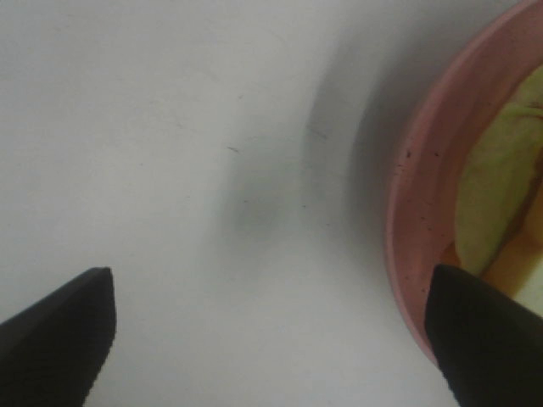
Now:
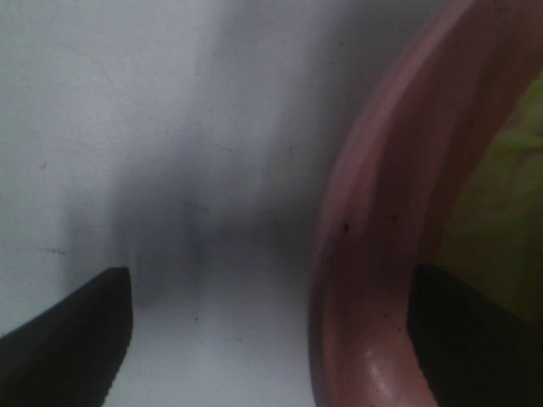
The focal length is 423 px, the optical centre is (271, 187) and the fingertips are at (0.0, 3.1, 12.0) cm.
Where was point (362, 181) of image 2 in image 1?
[422, 128]
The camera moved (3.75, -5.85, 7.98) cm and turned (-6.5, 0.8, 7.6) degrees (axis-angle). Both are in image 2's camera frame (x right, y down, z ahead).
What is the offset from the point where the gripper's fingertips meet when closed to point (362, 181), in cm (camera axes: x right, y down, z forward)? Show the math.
In image 1: (422, 128)
Lens distortion: small
With the camera's turn undone = (422, 128) rotated by (6.5, -0.8, -7.6) degrees = (407, 59)
Shift in y = 59 - 181 = -122 px
Pixels from centre = 59 - 187 = -128 px
Depth = (focal length * move down - pixels from centre * move ahead) / shift = (423 * (-5.85) - (-128) * 7.98) / (-122) = (-2474.55 - (-1021.44)) / (-122) = -1453.11 / (-122) = 11.9 cm
Right of the camera = (x - centre x) * depth / focal length = (362 - 271) * 11.9 / 423 = 2.6 cm
Down from the camera = (y - centre y) * depth / focal length = (181 - 187) * 11.9 / 423 = -0.2 cm
Offset = (right, down, depth) - fingertips = (2.6, -0.2, 11.9) - (0.0, 3.1, 12.0) = (2.6, -3.3, -0.1) cm
Between the fingers? no
